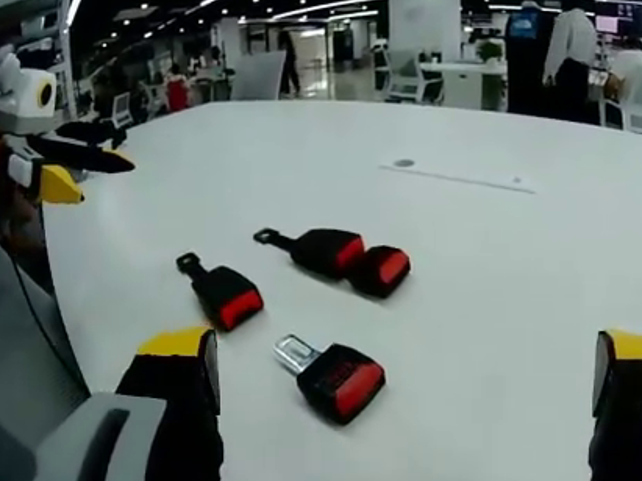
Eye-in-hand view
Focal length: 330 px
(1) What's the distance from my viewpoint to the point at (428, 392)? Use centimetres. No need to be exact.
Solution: It's about 23 cm away.
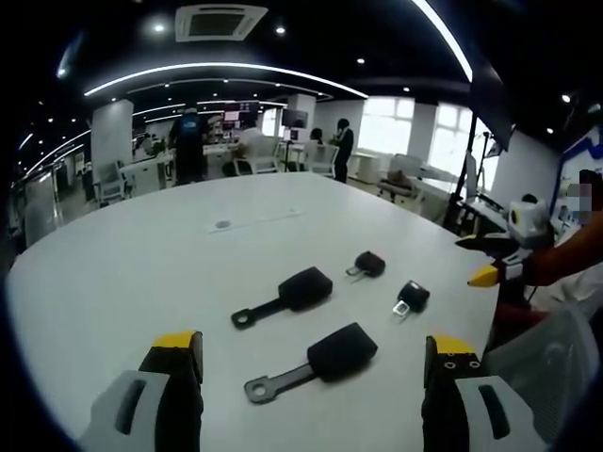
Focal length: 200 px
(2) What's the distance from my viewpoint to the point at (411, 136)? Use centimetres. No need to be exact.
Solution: It's about 397 cm away.
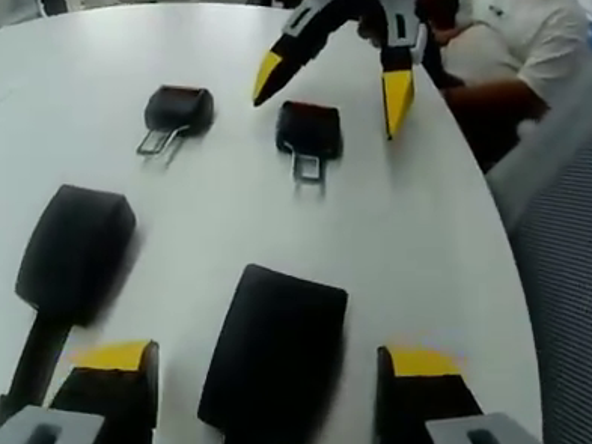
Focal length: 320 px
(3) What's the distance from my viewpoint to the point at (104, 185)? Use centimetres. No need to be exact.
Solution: It's about 21 cm away.
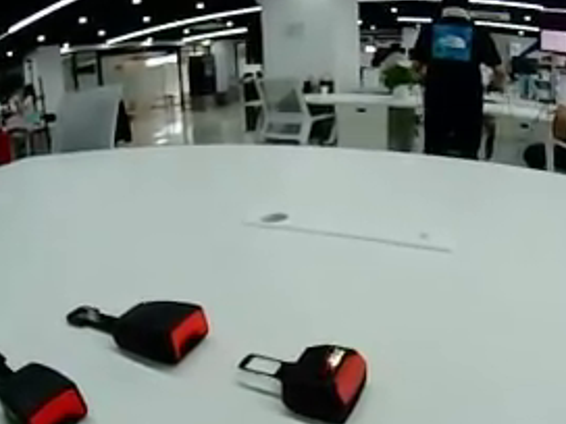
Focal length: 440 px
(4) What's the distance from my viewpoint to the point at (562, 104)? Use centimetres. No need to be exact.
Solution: It's about 241 cm away.
